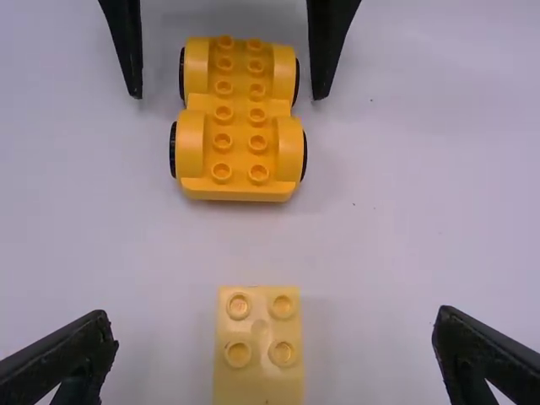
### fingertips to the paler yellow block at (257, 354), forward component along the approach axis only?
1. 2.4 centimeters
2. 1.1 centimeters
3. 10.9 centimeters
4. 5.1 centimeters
2

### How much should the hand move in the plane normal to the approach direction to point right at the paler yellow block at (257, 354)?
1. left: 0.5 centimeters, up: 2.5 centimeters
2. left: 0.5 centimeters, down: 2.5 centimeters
2

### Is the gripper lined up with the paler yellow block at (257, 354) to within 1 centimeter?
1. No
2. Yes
1

